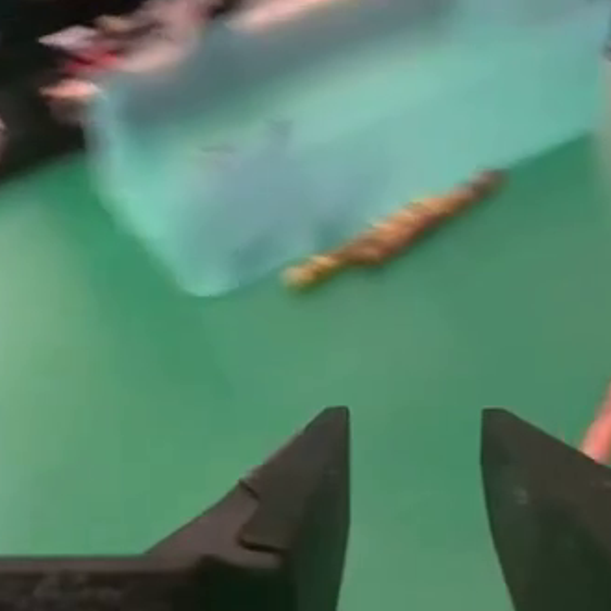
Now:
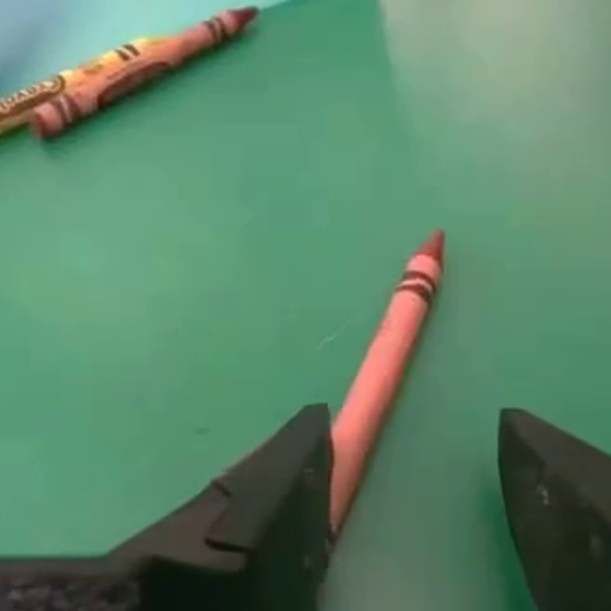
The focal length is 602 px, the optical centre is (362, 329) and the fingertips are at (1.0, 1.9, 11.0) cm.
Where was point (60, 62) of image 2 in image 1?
[372, 213]
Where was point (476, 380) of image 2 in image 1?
out of view
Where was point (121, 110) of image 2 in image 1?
[418, 249]
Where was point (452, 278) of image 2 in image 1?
out of view
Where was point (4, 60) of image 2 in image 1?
[339, 211]
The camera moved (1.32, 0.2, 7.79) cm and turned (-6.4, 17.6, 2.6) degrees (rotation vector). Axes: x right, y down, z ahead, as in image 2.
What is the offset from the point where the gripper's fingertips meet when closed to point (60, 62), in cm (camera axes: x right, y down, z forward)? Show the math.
Same point in image 1: (372, 213)
Lens distortion: small
With the camera's turn undone = (372, 213) rotated by (6.4, -17.6, -2.6) degrees = (172, 138)
Shift in x = 172 - 60 = 112 px
Pixels from centre = 172 - 362 = -190 px
Depth = (focal length * move right - pixels from centre * move ahead) / shift = (602 * 1.32 - (-190) * 7.79) / 112 = (794.64 - (-1480.1)) / 112 = 2274.74 / 112 = 20.3 cm
Right of the camera ~ -10.3 cm
Down from the camera ~ -9.2 cm
Offset = (right, down, depth) - fingertips = (-10.3, -9.2, 20.3) - (1.0, 1.9, 11.0) = (-11.3, -11.1, 9.3) cm
If I closed now, would that point be between the fingertips? no
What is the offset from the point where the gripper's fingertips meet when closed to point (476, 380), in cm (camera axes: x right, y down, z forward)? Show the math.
Same point in image 1: out of view, so can't triangulate
Depth by eye ~ 12.9 cm
Right of the camera = (x - centre x) * depth / focal length = (476 - 362) * 12.9 / 602 = 2.4 cm
Down from the camera = (y - centre y) * depth / focal length = (380 - 329) * 12.9 / 602 = 1.1 cm
Offset = (right, down, depth) - fingertips = (2.4, 1.1, 12.9) - (1.0, 1.9, 11.0) = (1.4, -0.8, 1.9) cm
If I closed now, would that point be between the fingertips? no
